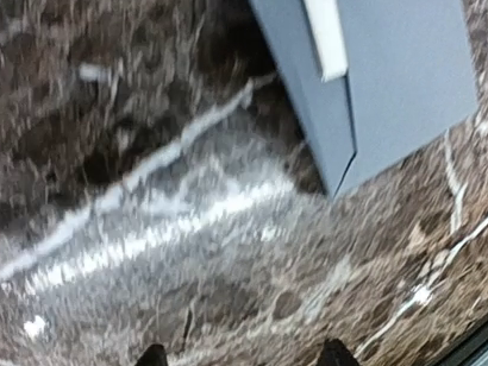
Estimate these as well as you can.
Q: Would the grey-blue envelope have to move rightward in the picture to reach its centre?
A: no
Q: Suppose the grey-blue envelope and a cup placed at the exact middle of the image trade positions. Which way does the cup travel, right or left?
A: right
